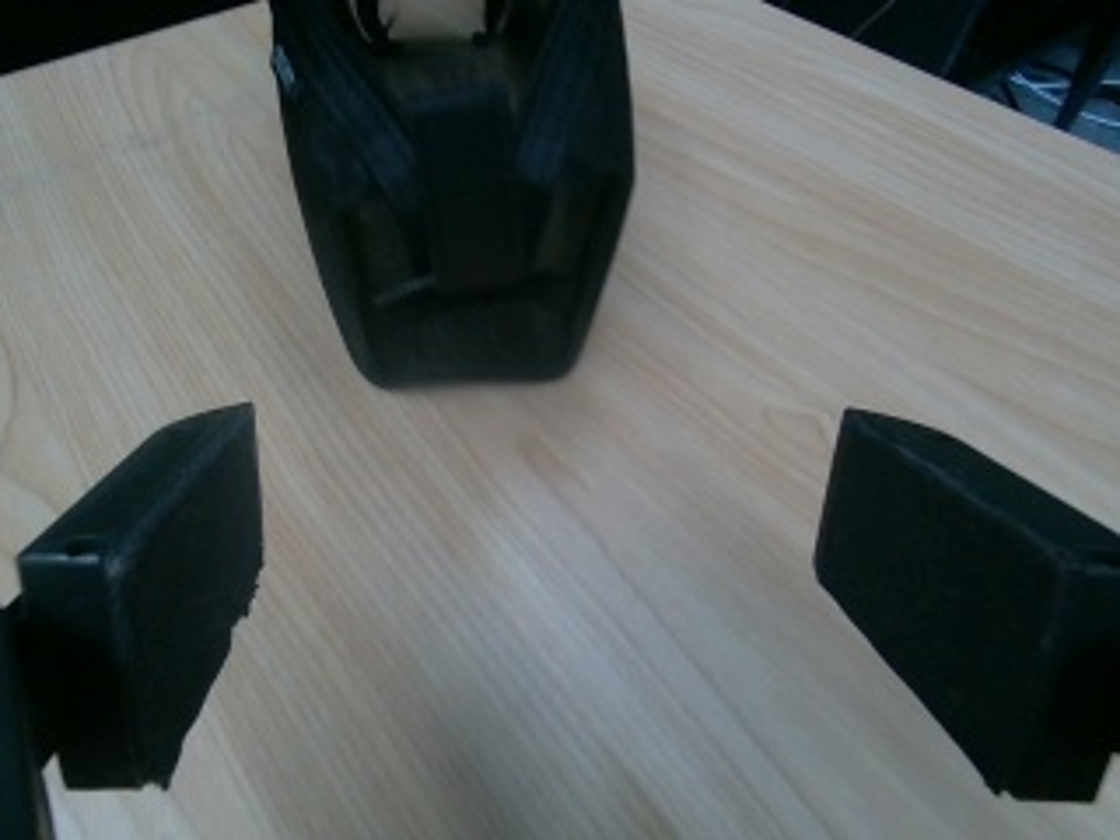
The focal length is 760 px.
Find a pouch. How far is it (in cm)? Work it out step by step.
Location: (460, 194)
Edges: (299, 194), (631, 194)
Apparent size = 631 - 299 = 332 px
Actual size ≈ 7.2 cm
Depth = focal length * actual size / apparent size = 760 * 7.2 / 332 = 16.5 cm
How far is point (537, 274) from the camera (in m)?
0.169
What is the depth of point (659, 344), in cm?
20.9
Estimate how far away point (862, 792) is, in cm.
13.7
